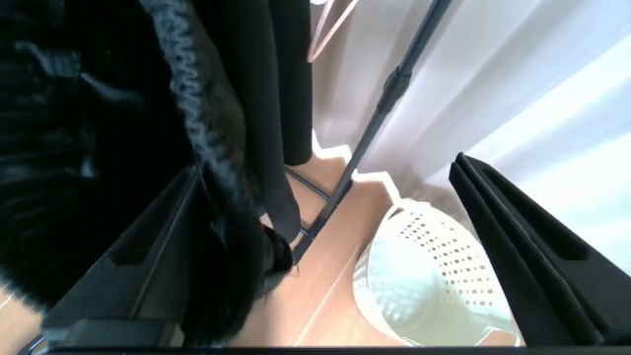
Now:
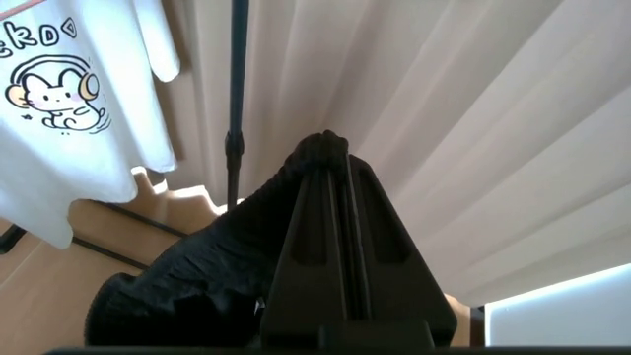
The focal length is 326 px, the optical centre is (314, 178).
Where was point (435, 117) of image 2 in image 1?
out of view
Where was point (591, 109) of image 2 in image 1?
out of view
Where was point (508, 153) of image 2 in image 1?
out of view
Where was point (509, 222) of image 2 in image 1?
out of view
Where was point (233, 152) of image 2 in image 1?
[393, 91]
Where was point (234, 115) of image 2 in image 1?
[414, 52]
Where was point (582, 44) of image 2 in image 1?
out of view
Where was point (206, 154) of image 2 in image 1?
[329, 93]
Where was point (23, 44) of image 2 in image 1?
out of view
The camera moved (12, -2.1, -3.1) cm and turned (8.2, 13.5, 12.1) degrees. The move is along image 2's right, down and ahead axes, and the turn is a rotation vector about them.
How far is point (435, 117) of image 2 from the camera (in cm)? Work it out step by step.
Same point in image 1: out of view, so can't triangulate
Depth ≈ 73.0 cm
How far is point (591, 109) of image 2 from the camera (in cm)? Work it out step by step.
Same point in image 1: out of view, so can't triangulate
Depth ≈ 60.0 cm
